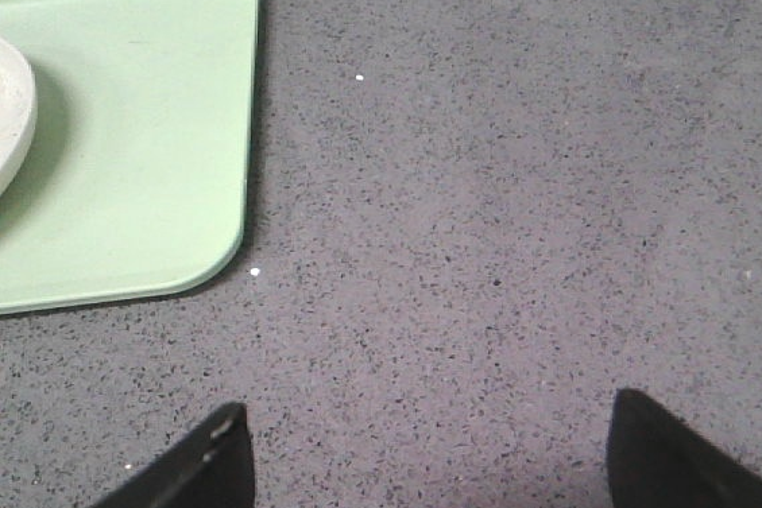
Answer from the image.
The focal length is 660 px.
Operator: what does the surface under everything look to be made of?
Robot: It looks like speckled stone, or something made to look like it.
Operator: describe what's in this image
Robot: A pale green tray with part of a white round object on it sits at the left of a speckled grey surface, with two dark gripper fingers at the bottom edge.
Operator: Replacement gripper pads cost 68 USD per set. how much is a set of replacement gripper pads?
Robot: A set costs 68 USD.
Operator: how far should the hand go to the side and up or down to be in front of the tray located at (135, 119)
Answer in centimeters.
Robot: The end effector points straight at the tray located at (135, 119) after shifting 18 cm to the left and 1 cm up.
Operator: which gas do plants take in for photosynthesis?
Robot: Carbon dioxide
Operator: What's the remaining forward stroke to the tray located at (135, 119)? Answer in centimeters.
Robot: The tray located at (135, 119) lies ahead of the gripper tips, along the gripper axis, by 30 cm.
